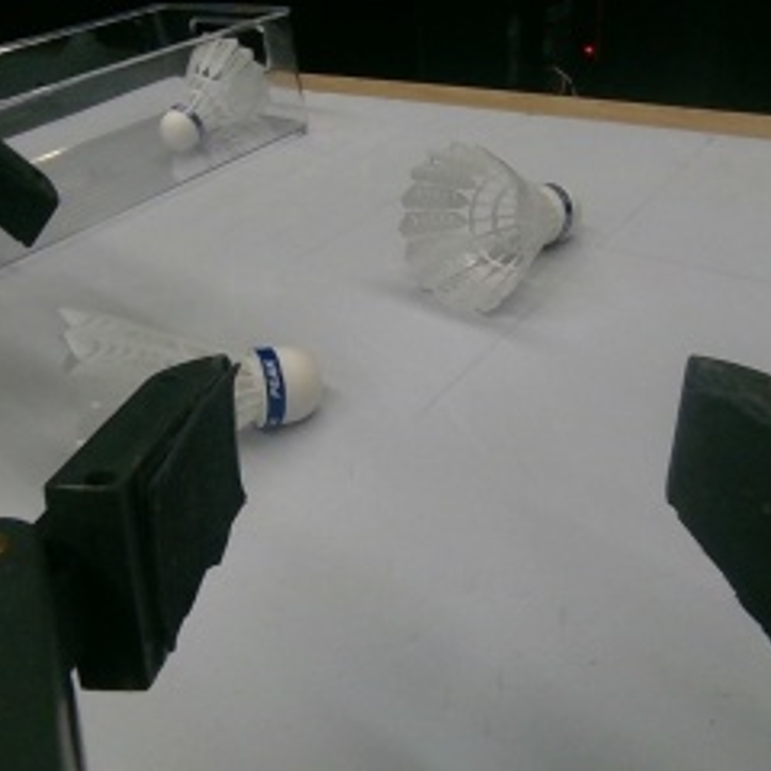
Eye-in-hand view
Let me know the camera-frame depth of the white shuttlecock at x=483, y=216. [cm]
Depth: 27.5 cm.
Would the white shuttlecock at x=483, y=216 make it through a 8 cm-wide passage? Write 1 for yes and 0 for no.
1
